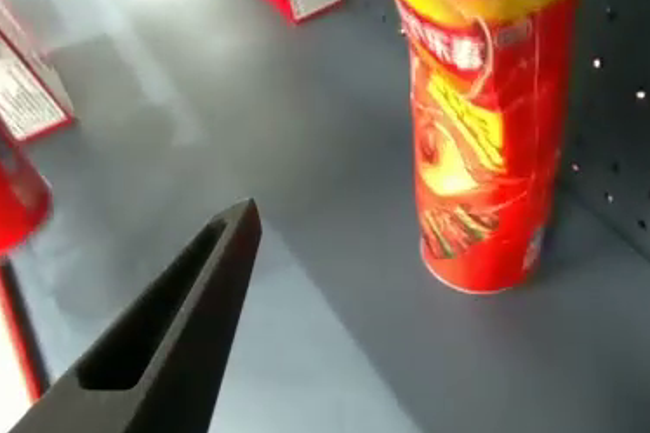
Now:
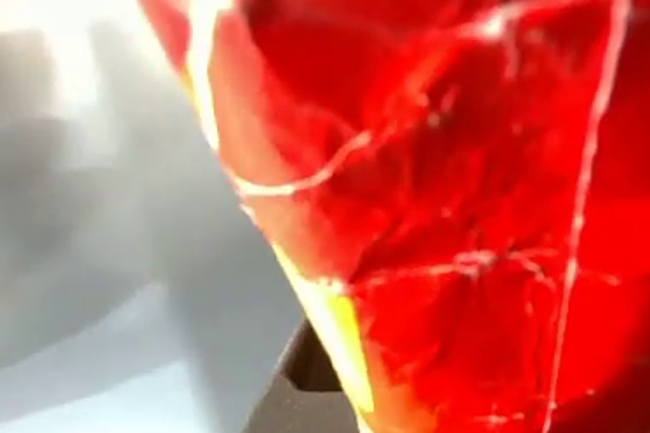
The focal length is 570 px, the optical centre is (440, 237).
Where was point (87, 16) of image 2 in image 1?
[125, 21]
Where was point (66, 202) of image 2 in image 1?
[160, 162]
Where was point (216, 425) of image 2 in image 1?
[305, 285]
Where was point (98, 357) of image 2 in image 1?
hidden
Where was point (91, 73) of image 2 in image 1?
[145, 67]
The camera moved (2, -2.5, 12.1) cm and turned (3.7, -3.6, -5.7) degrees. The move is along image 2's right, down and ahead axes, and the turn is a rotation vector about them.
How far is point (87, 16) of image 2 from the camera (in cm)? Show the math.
Same point in image 1: (125, 21)
Lens distortion: small
Corrected for the turn = (125, 21) rotated by (-3.7, 3.6, 5.7) degrees = (196, 41)
Shift in x = 196 - 87 = 109 px
Pixels from centre = 196 - 440 = -244 px
Depth = (focal length * move right - pixels from centre * move ahead) / shift = (570 * 2 - (-244) * 12.1) / 109 = (1140 - (-2952.4)) / 109 = 4092.4 / 109 = 37.5 cm
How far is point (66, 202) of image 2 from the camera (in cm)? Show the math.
Same point in image 1: (160, 162)
Lens distortion: small
Corrected for the turn = (160, 162) rotated by (-3.7, 3.6, 5.7) degrees = (212, 176)
Shift in x = 212 - 66 = 146 px
Pixels from centre = 212 - 440 = -228 px
Depth = (focal length * move right - pixels from centre * move ahead) / shift = (570 * 2 - (-228) * 12.1) / 146 = (1140 - (-2758.8)) / 146 = 3898.8 / 146 = 26.7 cm
